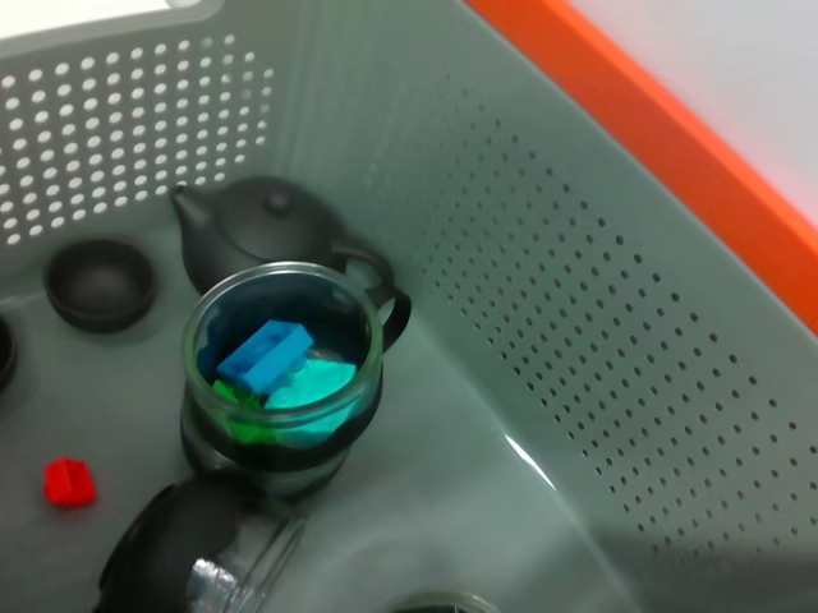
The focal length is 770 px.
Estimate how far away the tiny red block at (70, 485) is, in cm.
31.7
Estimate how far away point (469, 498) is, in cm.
37.7
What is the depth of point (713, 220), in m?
0.275
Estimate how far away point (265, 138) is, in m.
0.401
